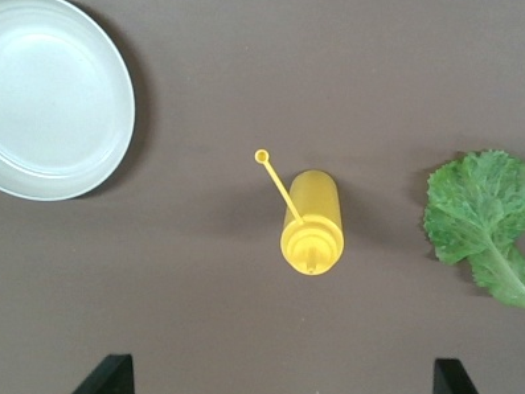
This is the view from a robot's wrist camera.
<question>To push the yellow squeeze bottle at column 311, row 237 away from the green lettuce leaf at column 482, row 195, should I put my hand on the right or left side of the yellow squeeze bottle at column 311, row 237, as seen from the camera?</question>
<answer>right</answer>
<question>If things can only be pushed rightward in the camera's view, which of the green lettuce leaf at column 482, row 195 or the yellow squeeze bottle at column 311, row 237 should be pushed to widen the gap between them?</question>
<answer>the green lettuce leaf</answer>
